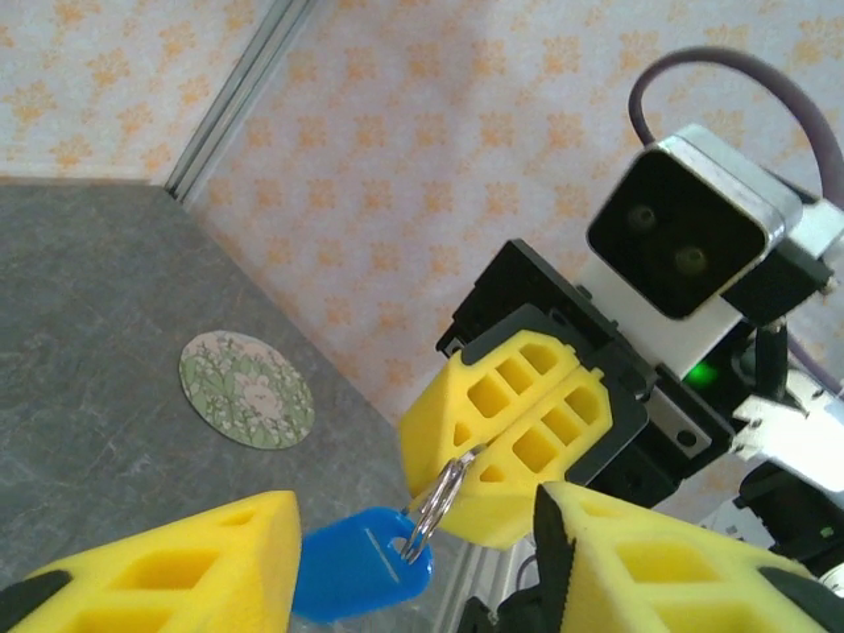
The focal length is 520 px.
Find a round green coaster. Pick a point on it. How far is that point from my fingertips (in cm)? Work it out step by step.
Where the fingertips would meet: pixel (422, 509), depth ~ 9.4 cm
Round green coaster: pixel (247, 388), depth ~ 63.0 cm
Forward = object depth - fingertip depth = 63.0 - 9.4 = 53.6 cm
Right of the fingertips ~ -20.6 cm
Down from the fingertips ~ 5.1 cm
Total distance = sqrt(forward**2 + right**2 + down**2) = sqrt(53.6**2 + (-20.6)**2 + 5.1**2) = 57.6 cm
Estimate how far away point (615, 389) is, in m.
0.16
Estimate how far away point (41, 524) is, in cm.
38.5
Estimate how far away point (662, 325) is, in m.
0.18
